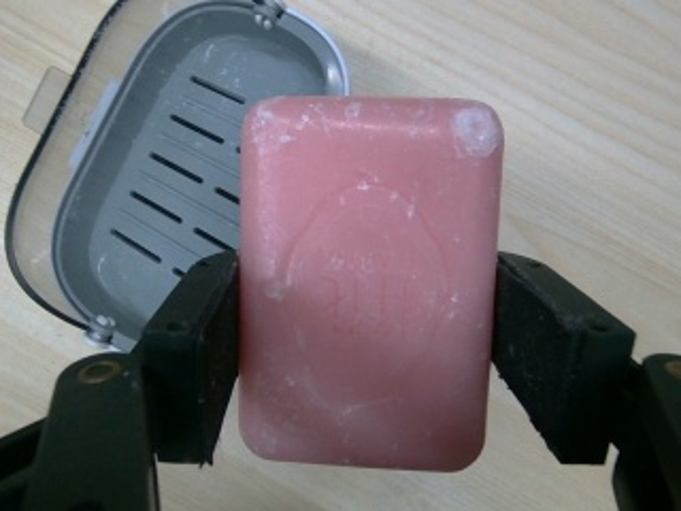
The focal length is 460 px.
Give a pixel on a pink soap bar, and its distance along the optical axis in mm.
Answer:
[369, 284], 87 mm

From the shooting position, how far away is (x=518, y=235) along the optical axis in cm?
20.3

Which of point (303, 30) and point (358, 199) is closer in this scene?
point (358, 199)

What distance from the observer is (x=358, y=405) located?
0.290 ft

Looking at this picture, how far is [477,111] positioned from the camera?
8.5cm

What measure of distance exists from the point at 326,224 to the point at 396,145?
0.063ft

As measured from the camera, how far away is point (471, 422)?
0.292 ft

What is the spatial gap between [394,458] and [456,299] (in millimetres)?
33

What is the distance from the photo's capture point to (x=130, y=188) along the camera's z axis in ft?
0.571

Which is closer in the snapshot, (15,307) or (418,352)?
(418,352)

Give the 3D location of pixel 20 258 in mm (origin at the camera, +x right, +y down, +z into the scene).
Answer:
(-144, 1, 203)

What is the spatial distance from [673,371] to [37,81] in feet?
0.814

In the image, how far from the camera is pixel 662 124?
20.2cm

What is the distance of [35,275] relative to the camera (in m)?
0.201

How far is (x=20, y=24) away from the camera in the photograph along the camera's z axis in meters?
0.203

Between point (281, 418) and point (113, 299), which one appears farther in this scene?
point (113, 299)

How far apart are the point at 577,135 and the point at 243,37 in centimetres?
14.5

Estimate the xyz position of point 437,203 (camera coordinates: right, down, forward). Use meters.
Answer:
(0.018, -0.010, 0.085)
